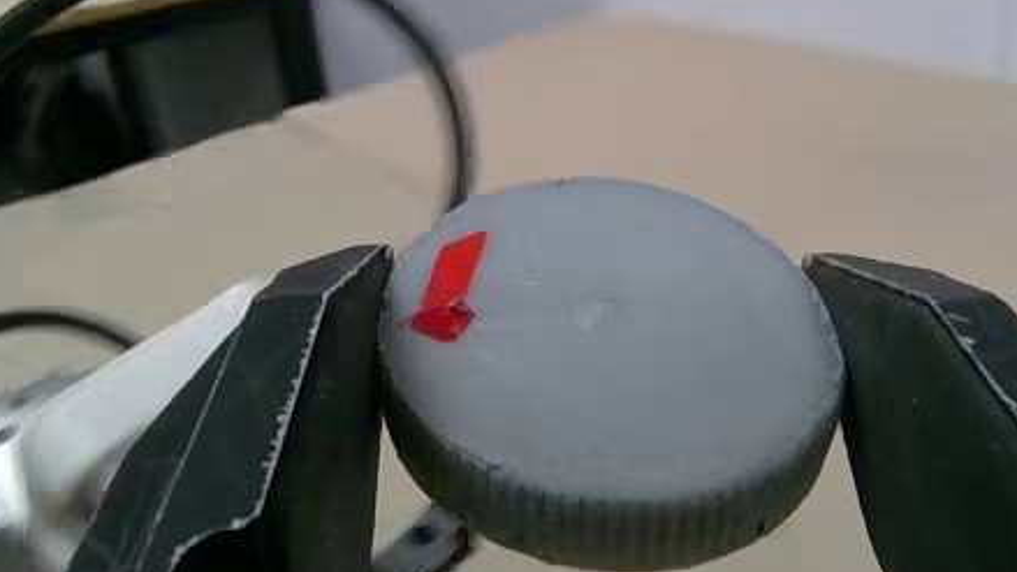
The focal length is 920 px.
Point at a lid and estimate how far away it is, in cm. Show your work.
Pixel: (608, 362)
Opposite edges: (381, 375), (844, 375)
Size in the image = 844 - 381 = 463 px
Actual size ≈ 4.5 cm
Depth = focal length × actual size / size in the image = 920 × 4.5 / 463 = 8.9 cm
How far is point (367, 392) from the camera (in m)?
0.089
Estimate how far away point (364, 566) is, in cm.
8.2
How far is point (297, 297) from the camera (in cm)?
8.0
